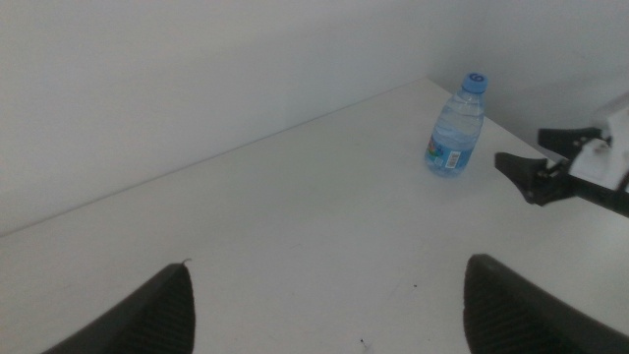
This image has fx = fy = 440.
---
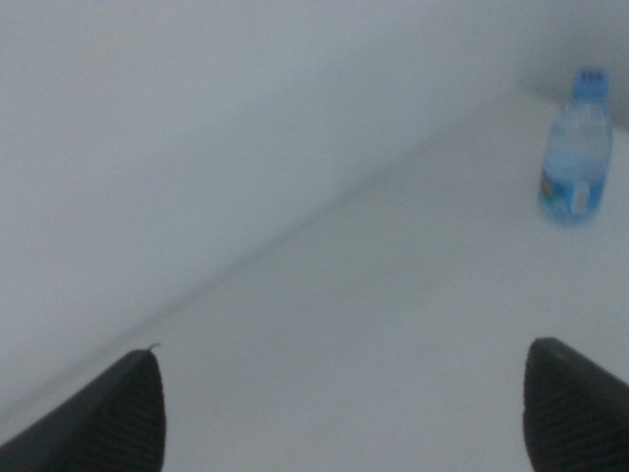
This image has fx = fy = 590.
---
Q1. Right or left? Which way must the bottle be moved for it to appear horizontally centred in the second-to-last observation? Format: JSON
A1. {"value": "left"}

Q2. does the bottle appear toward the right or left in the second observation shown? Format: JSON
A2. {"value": "right"}

